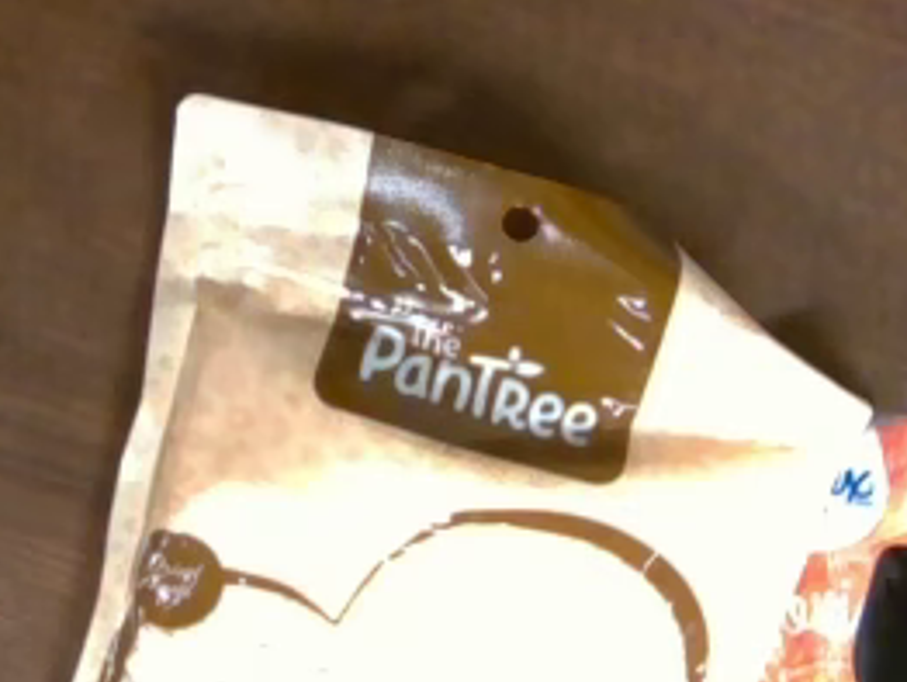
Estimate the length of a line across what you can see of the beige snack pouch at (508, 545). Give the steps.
Actual span ≈ 15.1 cm
Endpoints: (121, 468), (786, 601)
Span in the image = √((786 − 121)² + (601 − 468)²) = 678 px
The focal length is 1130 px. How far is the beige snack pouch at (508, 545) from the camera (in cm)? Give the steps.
Distance from the camera = focal length × actual span / span in the image = 1130 × 15.1 / 678 = 25.2 cm
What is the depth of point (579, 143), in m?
0.27
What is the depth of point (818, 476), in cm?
23.9
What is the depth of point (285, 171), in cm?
25.5
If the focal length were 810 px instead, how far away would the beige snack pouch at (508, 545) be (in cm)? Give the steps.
Distance from the camera = focal length × actual span / span in the image = 810 × 15.1 / 678 = 18.0 cm
